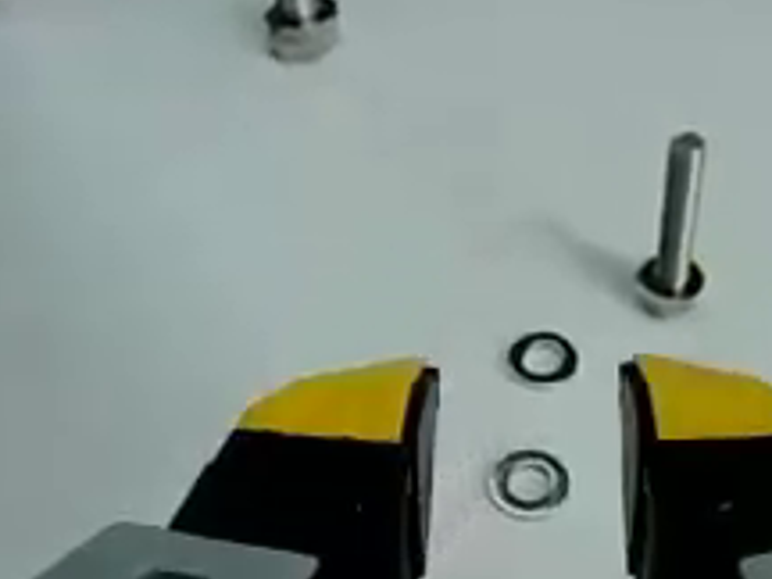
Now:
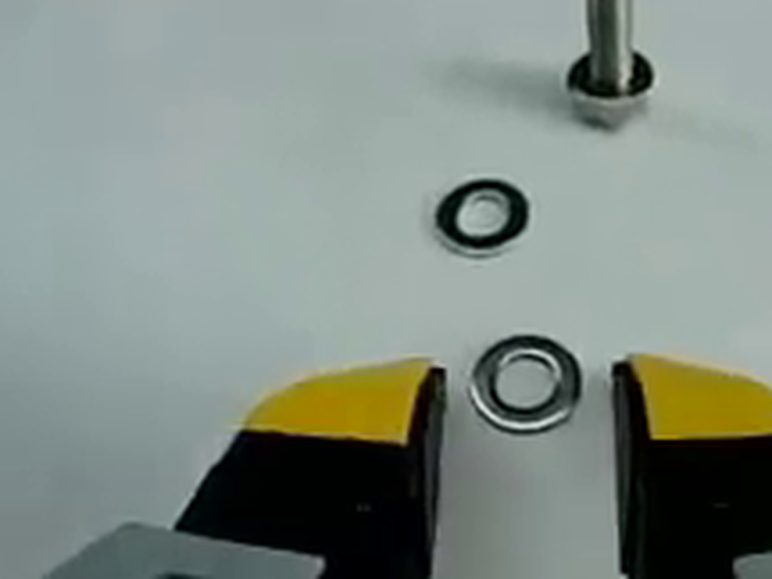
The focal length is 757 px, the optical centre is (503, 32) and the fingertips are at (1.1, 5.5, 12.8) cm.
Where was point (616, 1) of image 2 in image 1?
[682, 231]
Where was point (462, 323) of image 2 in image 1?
[508, 439]
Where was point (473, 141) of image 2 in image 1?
[550, 293]
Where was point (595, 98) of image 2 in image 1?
[654, 293]
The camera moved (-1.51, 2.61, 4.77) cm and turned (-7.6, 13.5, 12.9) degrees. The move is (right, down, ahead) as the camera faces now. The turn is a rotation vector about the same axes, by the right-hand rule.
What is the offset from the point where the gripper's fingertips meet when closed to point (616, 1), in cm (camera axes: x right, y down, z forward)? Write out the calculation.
Same point in image 1: (682, 231)
Lens distortion: too large to triangulate
Depth by eye ≈ 15.6 cm
Right of the camera = (x - centre x) * depth / focal length = (616 - 503) * 15.6 / 757 = 2.3 cm
Down from the camera = (y - centre y) * depth / focal length = (1 - 32) * 15.6 / 757 = -0.6 cm
From the fingertips = (right, down, depth) - fingertips = (2.3, -0.6, 15.6) - (1.1, 5.5, 12.8) = (1.2, -6.1, 2.8) cm
If I closed now, would that point be between the fingertips? no
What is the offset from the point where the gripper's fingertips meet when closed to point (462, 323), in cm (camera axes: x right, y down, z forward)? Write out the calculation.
Same point in image 1: (508, 439)
Lens distortion: too large to triangulate
Depth by eye ≈ 13.8 cm
Right of the camera ≈ -0.8 cm
Down from the camera ≈ 5.6 cm
From the fingertips = (right, down, depth) - fingertips = (-0.8, 5.6, 13.8) - (1.1, 5.5, 12.8) = (-1.9, 0.1, 1.0) cm
If I closed now, would that point be between the fingertips? maybe
